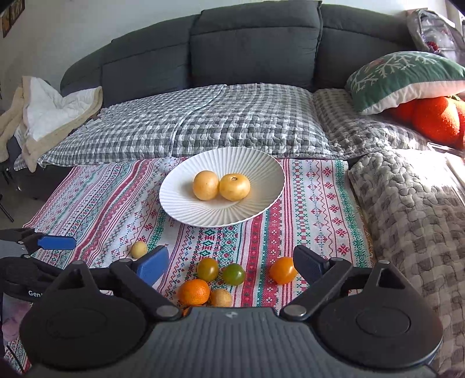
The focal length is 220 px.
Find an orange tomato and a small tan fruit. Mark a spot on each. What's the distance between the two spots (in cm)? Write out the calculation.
Orange tomato: at (283, 272), depth ≈ 23.6 cm
Small tan fruit: at (220, 297), depth ≈ 22.4 cm
Offset across the image ≈ 7.7 cm
Depth offset = 23.6 − 22.4 = 1.2 cm
Straight-line distance = √(offset across the image² + depth offset²) = √(7.7² + 1.2²) = 7.8 cm
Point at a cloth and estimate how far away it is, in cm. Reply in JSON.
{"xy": [283, 121], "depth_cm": 47.3}
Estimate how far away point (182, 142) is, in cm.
50.3
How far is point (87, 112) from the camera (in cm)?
96.7
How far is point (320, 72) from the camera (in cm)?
71.9
